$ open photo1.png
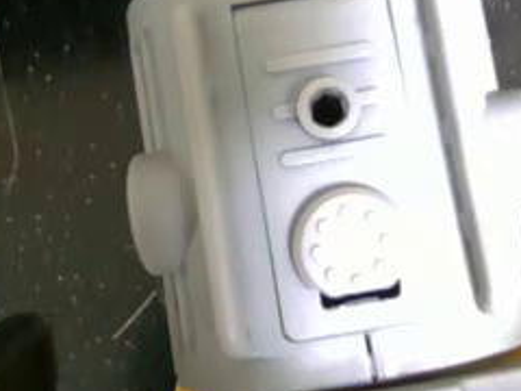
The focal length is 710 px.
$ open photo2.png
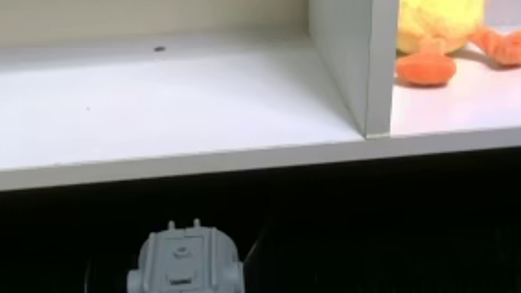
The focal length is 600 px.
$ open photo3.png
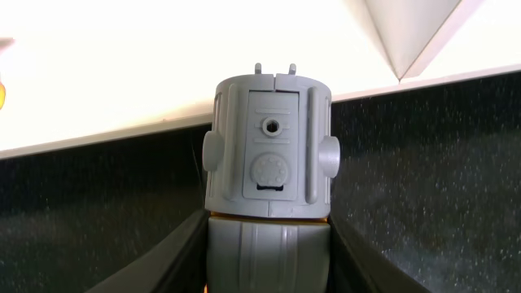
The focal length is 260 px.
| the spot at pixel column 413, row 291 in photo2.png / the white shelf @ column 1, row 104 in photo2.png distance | 10.7 in |
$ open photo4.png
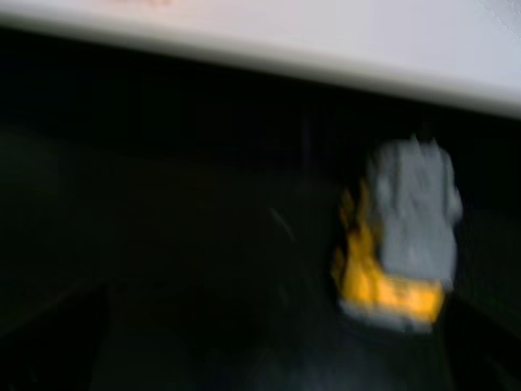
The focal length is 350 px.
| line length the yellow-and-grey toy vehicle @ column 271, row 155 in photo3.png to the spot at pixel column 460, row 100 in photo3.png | 10.8 in |
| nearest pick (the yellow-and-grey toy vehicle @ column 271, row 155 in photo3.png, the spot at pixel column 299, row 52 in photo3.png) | the yellow-and-grey toy vehicle @ column 271, row 155 in photo3.png |
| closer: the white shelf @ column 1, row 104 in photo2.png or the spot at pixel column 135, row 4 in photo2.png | the white shelf @ column 1, row 104 in photo2.png |
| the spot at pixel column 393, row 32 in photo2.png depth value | 11.3 in |
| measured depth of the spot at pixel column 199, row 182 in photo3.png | 9.8 in |
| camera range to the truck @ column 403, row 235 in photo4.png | 7.5 in |
